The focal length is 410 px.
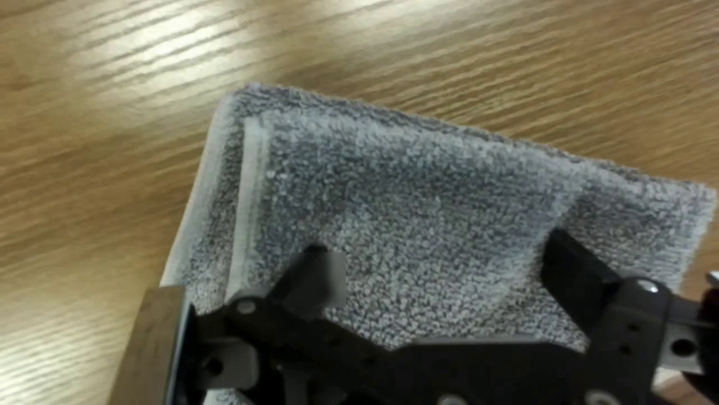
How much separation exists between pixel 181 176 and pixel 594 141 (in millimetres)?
166

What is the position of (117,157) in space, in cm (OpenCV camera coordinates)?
(-9.1, -1.8, 15.3)

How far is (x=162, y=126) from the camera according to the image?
0.153 m

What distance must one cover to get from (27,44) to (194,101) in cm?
5.8

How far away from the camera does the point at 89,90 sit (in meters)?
0.148

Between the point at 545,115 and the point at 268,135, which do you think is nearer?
the point at 268,135

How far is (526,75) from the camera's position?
163 mm

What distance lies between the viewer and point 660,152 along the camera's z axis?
174mm

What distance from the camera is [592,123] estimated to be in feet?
0.553

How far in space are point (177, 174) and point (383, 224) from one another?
8.1 centimetres

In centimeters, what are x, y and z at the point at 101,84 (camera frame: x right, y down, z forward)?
(-9.3, -4.3, 14.8)

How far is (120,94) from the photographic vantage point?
0.149 m

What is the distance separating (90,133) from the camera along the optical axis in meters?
0.151

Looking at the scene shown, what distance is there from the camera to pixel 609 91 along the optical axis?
167mm

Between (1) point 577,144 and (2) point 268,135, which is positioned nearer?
(2) point 268,135

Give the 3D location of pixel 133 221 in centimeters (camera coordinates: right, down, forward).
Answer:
(-8.8, 0.7, 15.8)

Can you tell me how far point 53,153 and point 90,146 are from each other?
13mm

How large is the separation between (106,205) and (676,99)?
9.09 inches

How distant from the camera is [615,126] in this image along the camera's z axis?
0.557ft

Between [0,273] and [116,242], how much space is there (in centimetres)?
4.5
